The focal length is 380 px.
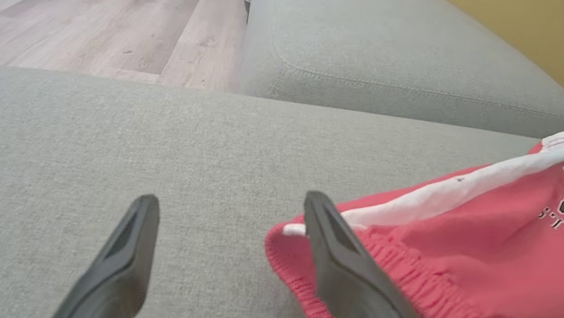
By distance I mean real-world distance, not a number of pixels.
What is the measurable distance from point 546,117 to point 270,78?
44.5 cm

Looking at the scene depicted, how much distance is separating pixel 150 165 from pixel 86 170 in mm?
43

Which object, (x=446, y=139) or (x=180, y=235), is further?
(x=446, y=139)

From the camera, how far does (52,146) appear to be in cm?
25.7

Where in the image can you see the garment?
[505, 279]

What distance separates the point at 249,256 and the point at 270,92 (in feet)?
1.388

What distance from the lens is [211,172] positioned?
265 mm

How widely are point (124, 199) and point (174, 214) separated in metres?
0.035

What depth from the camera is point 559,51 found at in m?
0.823

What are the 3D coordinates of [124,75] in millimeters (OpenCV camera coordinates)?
(-509, -272, 1162)

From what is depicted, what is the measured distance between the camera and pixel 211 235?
21.9 centimetres

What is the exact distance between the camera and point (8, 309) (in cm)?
15.8

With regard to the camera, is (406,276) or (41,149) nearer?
(406,276)

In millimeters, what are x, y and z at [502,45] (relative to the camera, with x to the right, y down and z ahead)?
(436, -225, 810)

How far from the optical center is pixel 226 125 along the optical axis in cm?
32.6

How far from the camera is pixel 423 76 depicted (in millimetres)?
626

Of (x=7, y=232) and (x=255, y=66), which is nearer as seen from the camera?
(x=7, y=232)

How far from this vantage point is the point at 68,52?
1223 millimetres
